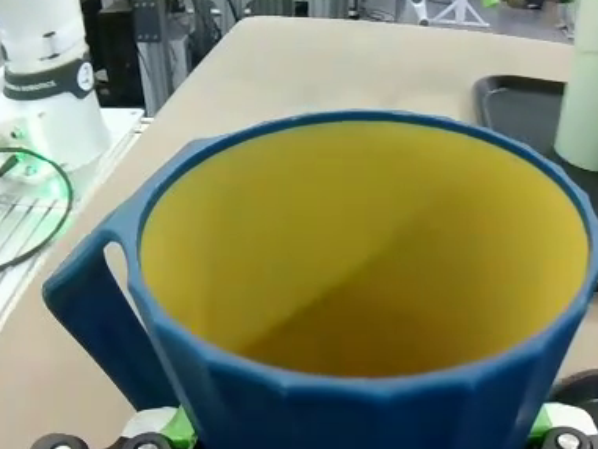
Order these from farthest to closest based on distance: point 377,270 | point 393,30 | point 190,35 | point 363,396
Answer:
point 190,35
point 393,30
point 377,270
point 363,396

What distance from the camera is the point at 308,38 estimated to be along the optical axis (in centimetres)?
73.3

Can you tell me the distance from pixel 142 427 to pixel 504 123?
0.514m

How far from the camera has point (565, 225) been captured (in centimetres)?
9.0

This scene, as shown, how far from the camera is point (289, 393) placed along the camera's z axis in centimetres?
6.2

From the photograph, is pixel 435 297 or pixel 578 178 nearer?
pixel 435 297

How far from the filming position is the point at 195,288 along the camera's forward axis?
0.107m

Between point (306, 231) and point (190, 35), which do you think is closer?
point (306, 231)

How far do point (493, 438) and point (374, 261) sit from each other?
0.209ft

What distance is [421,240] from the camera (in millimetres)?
125

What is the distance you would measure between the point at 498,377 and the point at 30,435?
11.90 inches

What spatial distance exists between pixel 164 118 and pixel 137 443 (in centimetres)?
49.7

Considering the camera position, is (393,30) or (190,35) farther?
(190,35)

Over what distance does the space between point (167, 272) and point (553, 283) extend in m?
0.067

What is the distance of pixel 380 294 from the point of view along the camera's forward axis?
0.135 meters

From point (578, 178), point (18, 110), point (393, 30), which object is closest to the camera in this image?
point (578, 178)

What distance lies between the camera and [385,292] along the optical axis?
0.441ft

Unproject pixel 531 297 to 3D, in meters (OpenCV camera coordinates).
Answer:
(0.044, 0.014, 0.102)

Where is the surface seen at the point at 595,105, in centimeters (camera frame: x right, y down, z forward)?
(25.3, -10.3, 43.5)

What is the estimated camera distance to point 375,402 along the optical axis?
6.0 centimetres

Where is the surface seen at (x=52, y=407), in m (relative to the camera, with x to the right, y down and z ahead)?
(-0.147, 0.106, 0.301)

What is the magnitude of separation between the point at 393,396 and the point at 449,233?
0.219 ft

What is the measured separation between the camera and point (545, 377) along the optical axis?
0.072 m
